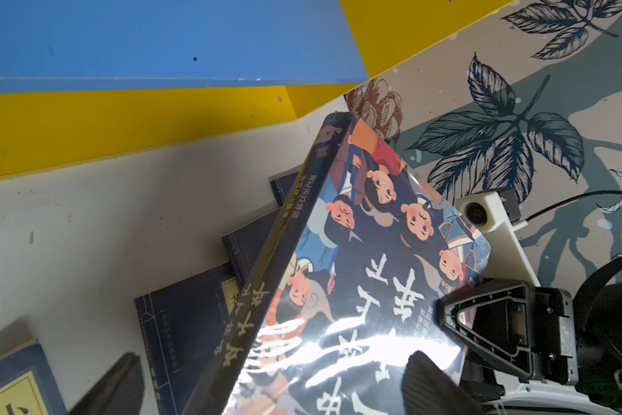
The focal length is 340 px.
State whether the gripper appears to the left or right of the cartoon-cover book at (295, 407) in the photo.
left
Assess: does a 37 mm forward motion of the gripper leave the fingertips short of the cartoon-cover book? Reply YES or NO.
YES
